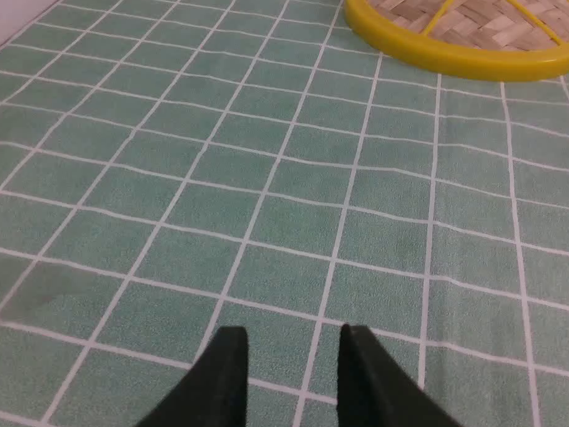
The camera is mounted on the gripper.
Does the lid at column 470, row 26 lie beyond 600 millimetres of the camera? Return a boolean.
False
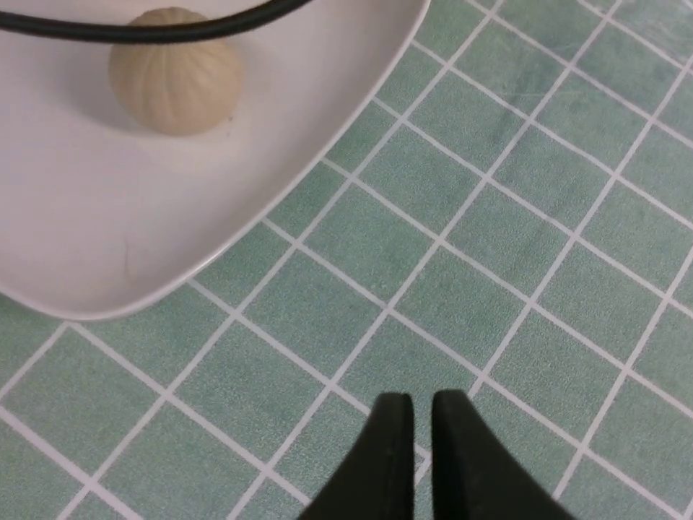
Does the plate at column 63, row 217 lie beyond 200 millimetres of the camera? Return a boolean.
True
